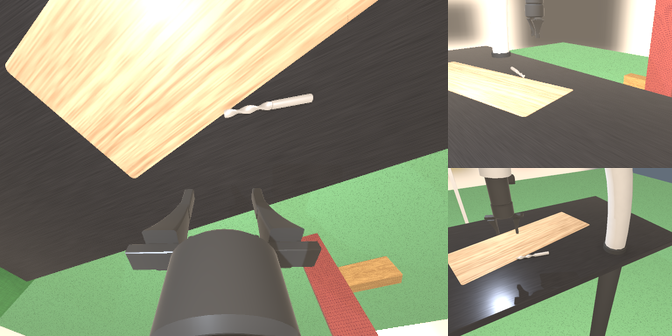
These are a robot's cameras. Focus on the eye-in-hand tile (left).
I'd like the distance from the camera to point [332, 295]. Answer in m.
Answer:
1.268
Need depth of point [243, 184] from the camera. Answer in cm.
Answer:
31.9
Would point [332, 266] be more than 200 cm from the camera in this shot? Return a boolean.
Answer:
false
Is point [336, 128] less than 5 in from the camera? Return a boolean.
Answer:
false
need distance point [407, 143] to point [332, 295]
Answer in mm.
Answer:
1479
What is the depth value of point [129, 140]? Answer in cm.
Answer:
27.2
